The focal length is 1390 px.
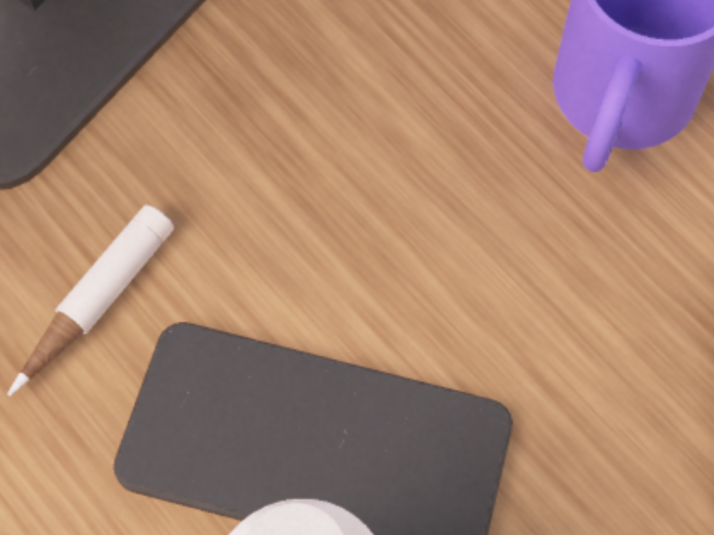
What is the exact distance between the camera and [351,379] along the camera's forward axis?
1.861 ft

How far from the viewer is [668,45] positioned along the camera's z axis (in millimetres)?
543

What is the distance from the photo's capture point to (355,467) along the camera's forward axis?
552 mm

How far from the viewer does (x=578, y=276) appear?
595 mm

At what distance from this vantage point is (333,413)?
561 millimetres

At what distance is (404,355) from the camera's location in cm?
58.0

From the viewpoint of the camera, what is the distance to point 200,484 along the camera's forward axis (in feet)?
1.80

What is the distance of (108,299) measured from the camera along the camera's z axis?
57.9 cm
